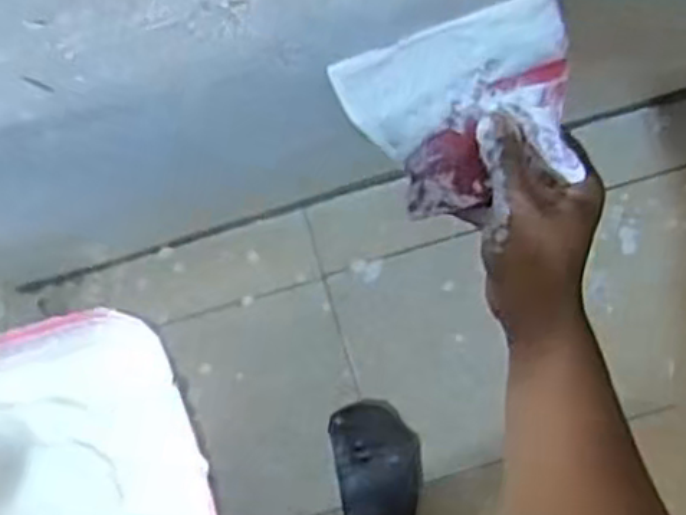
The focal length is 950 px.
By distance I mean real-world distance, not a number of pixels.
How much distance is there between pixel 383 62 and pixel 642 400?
79.9 centimetres

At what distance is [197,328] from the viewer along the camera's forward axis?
1.237m

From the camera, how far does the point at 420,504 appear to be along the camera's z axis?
1193 millimetres

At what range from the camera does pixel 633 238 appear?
3.901 feet

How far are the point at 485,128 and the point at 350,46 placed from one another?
0.085 m

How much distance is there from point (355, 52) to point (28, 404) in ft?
0.774

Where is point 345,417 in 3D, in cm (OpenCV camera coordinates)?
(0.6, 20.1, 118.4)

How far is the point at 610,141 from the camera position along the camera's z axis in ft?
3.925

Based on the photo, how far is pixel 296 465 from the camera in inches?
47.66

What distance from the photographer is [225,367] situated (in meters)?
1.231

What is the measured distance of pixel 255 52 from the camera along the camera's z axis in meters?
0.451

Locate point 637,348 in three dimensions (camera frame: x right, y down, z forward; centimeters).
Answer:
(37.7, 11.7, 116.9)

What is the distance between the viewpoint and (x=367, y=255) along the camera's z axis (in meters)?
1.217

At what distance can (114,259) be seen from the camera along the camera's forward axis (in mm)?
1225

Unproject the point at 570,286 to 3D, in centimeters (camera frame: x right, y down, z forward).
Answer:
(12.5, 1.6, 50.8)

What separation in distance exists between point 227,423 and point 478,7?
838mm
